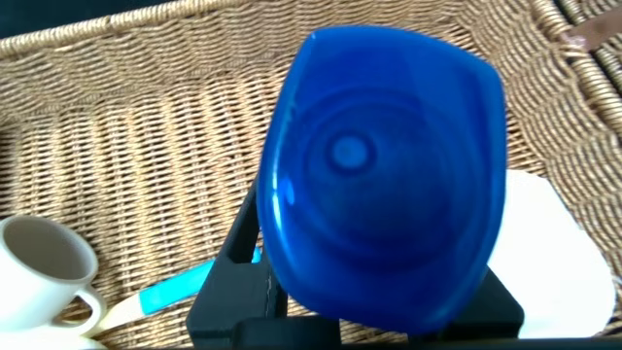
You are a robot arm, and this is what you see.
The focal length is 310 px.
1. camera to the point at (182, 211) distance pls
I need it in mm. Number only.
216
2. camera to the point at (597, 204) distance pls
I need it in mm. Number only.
184
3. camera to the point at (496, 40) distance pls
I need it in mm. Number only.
221
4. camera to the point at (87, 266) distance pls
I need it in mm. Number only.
193
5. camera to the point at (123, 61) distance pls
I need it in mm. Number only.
218
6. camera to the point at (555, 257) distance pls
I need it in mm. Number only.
175
